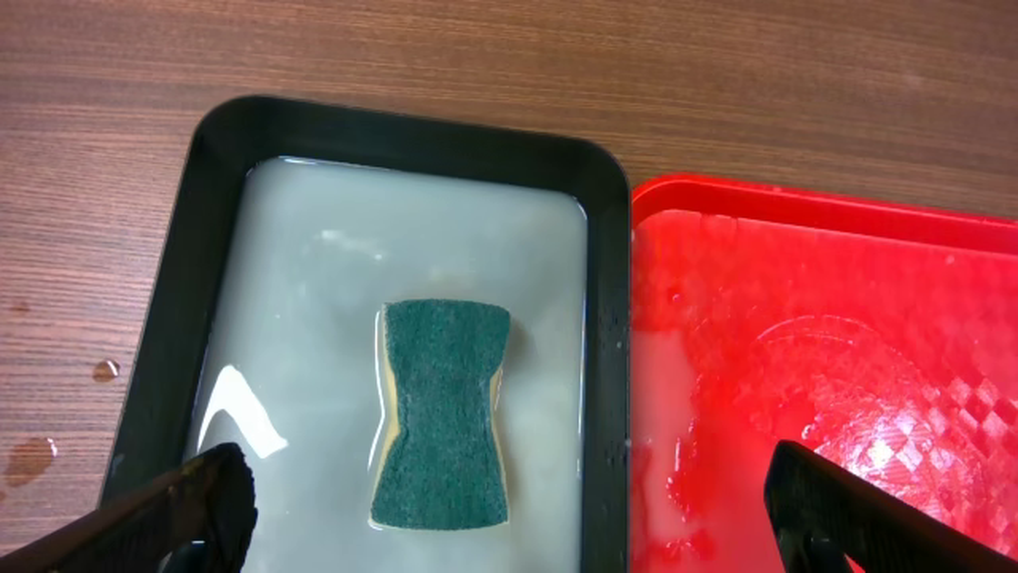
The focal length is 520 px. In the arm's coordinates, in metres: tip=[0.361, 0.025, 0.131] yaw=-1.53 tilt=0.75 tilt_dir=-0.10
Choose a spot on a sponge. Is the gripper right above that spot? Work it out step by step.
Sponge: pixel (439, 486)
Where the gripper would land: (469, 454)
Offset right in the image ~ -0.011 m
Offset up in the image ~ -0.013 m
Image right, in the arm's axes = (cos(yaw), sin(yaw)) = (cos(-1.53), sin(-1.53)) = (0.041, -0.999)
Image up, in the arm's axes = (-sin(yaw), cos(yaw)) = (0.999, 0.041)
Move = offset right * image right + offset up * image up = -0.011 * (0.041, -0.999) + (-0.013) * (0.999, 0.041) = (-0.013, 0.010) m
Target = tip + move = (0.361, 0.025) + (-0.013, 0.010) = (0.348, 0.035) m
Distance to move = sqrt((-0.013)**2 + 0.010**2) = 0.016 m
Lined up (within 0.02 m)? 0.016 < 0.02, so yes
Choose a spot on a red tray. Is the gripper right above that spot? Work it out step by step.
Red tray: pixel (824, 304)
Where the gripper would land: (469, 454)
Offset right in the image ~ 0.190 m
Offset up in the image ~ 0.075 m
Image right, in the arm's axes = (cos(yaw), sin(yaw)) = (cos(-1.53), sin(-1.53)) = (0.041, -0.999)
Image up, in the arm's axes = (-sin(yaw), cos(yaw)) = (0.999, 0.041)
Move = offset right * image right + offset up * image up = 0.190 * (0.041, -0.999) + 0.075 * (0.999, 0.041) = (0.083, -0.187) m
Target = tip + move = (0.361, 0.025) + (0.083, -0.187) = (0.444, -0.162) m
Distance to move = sqrt(0.083**2 + (-0.187)**2) = 0.205 m
Lined up (within 0.02 m)? 0.205 >= 0.02, so no
